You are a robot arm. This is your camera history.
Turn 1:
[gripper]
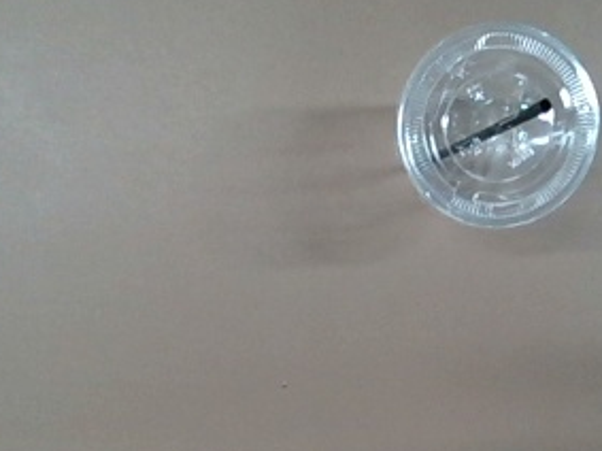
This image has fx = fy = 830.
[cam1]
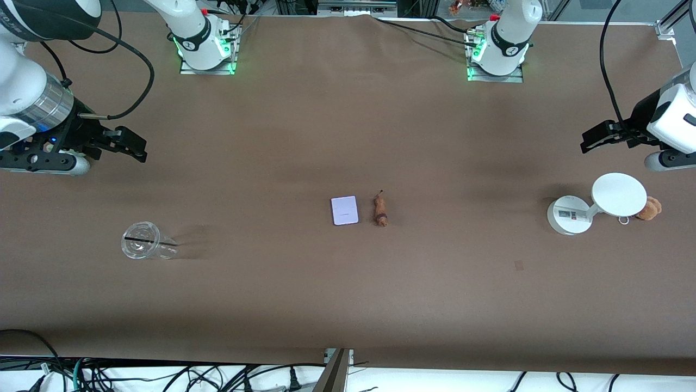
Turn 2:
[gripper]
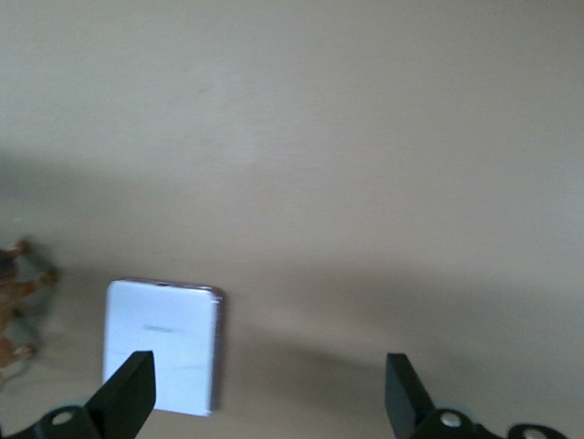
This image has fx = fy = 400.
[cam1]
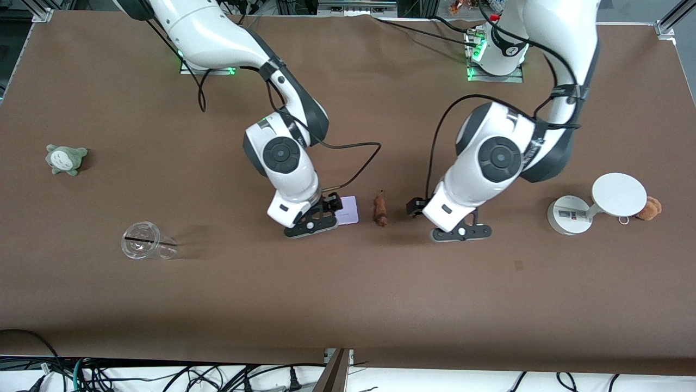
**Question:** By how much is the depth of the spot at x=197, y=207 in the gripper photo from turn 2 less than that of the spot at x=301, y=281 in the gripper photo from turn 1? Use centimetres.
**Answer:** 28.4 cm

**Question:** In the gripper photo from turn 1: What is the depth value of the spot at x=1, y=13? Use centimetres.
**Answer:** approx. 55.3 cm

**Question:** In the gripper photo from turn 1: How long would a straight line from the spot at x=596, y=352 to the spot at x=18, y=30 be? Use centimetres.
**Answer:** approx. 43.8 cm

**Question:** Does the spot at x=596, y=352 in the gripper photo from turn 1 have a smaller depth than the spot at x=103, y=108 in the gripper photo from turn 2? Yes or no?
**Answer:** no

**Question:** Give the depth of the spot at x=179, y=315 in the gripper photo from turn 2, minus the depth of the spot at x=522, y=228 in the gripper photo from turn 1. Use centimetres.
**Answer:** -29.1 cm

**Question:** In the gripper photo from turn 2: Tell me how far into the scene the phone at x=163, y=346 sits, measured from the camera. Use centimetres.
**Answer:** approx. 25.7 cm

